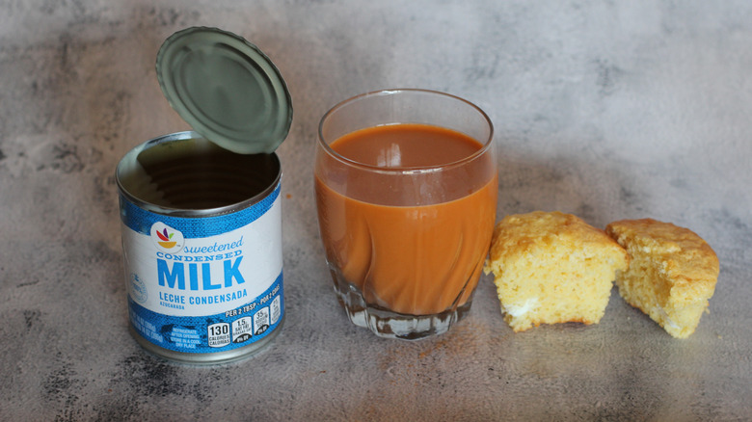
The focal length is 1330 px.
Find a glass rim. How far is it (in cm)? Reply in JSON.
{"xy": [405, 169], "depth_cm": 57.9}
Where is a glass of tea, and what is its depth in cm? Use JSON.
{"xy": [405, 207], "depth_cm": 58.2}
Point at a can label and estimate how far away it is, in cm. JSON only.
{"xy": [203, 276], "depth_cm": 58.3}
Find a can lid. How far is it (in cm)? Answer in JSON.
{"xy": [225, 90], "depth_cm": 59.8}
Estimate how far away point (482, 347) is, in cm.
62.6
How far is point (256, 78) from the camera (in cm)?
59.1
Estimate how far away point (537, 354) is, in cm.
62.1
